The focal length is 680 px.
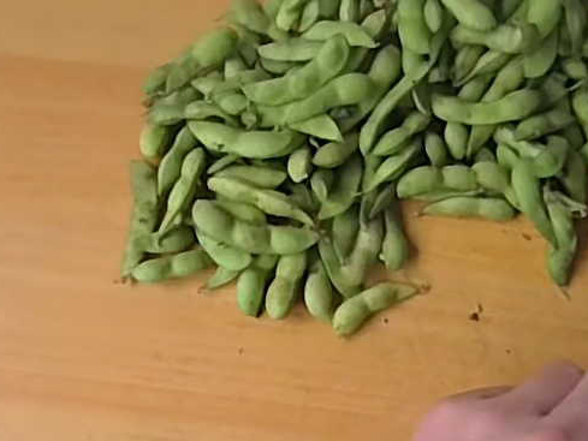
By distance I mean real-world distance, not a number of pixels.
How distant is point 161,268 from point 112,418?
63 mm

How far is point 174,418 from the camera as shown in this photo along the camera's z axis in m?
0.272

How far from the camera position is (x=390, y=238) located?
289mm

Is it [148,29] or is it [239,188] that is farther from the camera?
[148,29]

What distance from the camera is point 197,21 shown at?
0.338 m

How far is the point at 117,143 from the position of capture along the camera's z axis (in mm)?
313

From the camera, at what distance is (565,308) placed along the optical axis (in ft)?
0.944

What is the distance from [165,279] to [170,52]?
0.115m

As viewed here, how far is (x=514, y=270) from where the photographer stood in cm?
29.3

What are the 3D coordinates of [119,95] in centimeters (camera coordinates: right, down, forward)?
(-8.2, -5.9, 32.1)

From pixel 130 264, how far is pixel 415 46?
150 mm

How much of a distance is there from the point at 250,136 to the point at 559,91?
0.135 metres

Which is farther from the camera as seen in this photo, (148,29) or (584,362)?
(148,29)

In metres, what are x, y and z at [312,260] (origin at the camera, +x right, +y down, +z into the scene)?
(0.008, 0.017, 0.288)

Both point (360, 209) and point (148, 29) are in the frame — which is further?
point (148, 29)

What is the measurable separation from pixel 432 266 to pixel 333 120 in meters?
0.075

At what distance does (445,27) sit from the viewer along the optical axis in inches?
11.46

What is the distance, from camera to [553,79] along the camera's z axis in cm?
29.8

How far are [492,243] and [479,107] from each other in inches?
2.31

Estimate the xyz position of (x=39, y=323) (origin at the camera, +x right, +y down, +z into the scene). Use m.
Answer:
(-0.107, 0.044, 0.288)

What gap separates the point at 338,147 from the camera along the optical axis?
0.930 feet
